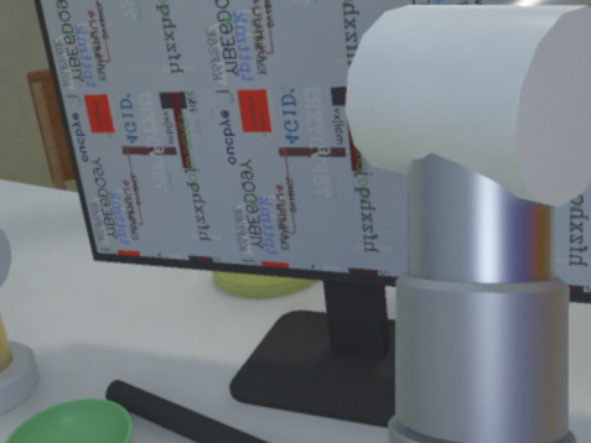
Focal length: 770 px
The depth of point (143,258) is 0.829 m.
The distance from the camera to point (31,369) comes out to 0.795 m.
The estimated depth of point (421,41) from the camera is 0.294 m.
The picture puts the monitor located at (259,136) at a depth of 0.715 m.
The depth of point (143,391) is 0.742 m.
